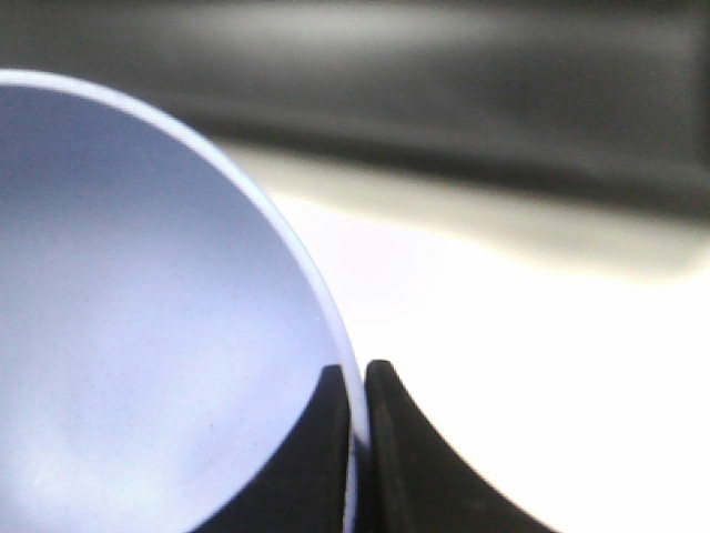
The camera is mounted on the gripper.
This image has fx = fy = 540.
### Is the gap between the camera and pixel (578,93) smaller than 60 cm? Return a boolean.
true

### How much distance separates the camera from pixel (173,274) (centimeters)?
The camera's distance to pixel (173,274) comes out to 14.6 cm.

### What's the depth to pixel (159,91) (centimeters)?
The photo places pixel (159,91) at a depth of 35.1 cm.

